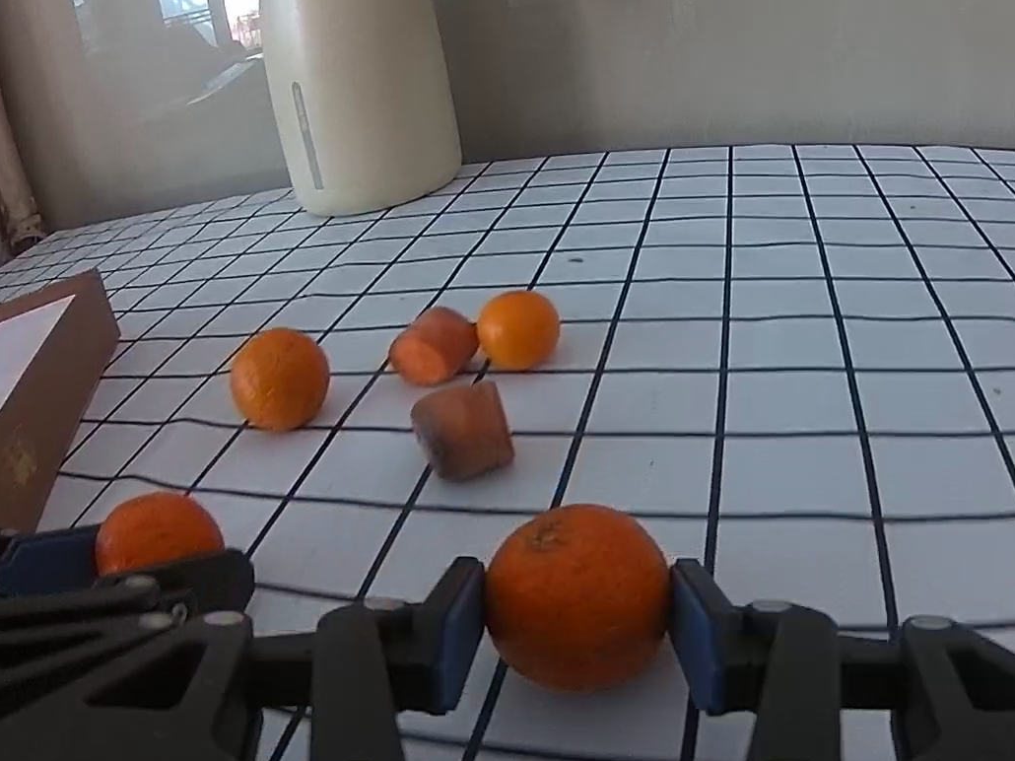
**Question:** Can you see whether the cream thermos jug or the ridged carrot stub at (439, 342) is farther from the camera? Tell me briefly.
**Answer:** the cream thermos jug

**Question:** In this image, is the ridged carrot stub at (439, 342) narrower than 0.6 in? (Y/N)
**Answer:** N

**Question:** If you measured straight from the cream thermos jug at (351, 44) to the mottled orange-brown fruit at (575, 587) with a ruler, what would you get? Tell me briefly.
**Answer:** Approximately 18 in.

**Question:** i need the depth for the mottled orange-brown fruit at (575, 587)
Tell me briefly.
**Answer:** Somewhere near 5 in.

